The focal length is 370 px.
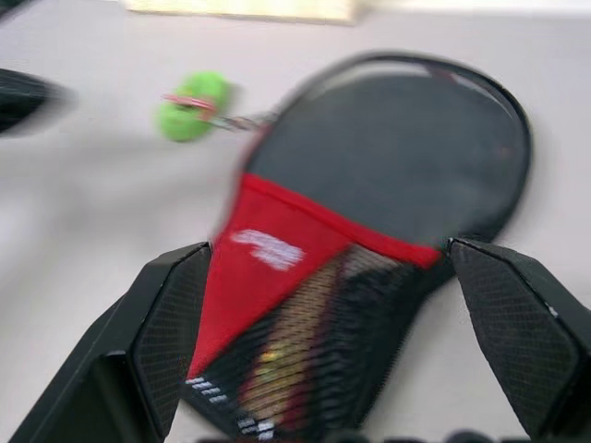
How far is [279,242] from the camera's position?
0.694 feet

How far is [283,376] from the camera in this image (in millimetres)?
172

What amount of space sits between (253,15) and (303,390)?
384 millimetres

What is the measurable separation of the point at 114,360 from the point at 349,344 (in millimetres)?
135

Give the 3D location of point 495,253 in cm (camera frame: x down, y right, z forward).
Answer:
(0.7, 4.7, 8.3)

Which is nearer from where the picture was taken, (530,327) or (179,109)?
(530,327)

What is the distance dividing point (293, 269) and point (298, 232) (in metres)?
0.024

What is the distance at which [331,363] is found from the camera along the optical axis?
0.171 meters

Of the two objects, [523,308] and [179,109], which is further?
[179,109]

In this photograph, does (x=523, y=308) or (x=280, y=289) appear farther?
(x=280, y=289)

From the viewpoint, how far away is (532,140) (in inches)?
9.07

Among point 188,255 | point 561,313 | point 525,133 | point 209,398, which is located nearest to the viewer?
point 561,313

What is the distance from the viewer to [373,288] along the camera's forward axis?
188 millimetres

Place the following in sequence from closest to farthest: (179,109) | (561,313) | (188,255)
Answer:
(561,313)
(188,255)
(179,109)

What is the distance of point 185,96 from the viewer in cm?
30.6

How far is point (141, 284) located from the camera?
0.072 m

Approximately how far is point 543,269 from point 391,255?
0.122 m

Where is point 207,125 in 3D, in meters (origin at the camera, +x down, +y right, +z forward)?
(-0.080, -0.069, 0.299)

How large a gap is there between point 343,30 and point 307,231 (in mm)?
240

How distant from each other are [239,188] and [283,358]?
0.370 feet

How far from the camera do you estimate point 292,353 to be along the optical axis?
17.7 cm

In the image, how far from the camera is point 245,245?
0.213 meters

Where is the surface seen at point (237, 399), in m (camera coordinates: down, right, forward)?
(0.085, -0.025, 0.172)
